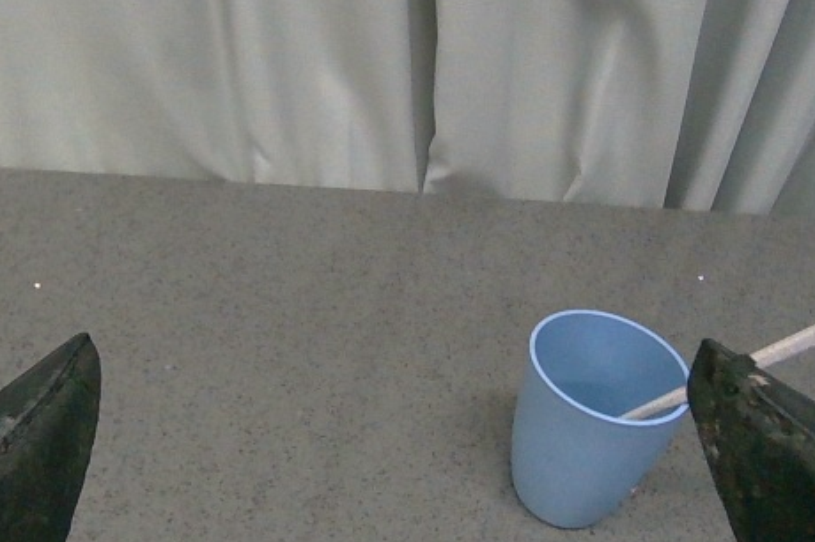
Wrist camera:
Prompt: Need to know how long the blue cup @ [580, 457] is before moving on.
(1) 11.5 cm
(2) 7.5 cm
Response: 1

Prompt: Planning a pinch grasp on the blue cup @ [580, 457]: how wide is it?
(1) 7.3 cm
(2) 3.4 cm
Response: 1

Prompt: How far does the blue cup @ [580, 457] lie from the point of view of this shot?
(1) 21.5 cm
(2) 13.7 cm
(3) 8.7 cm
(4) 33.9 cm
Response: 4

